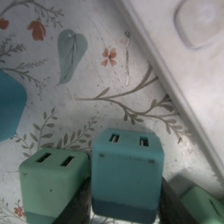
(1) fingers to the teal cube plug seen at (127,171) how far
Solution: About 34 mm
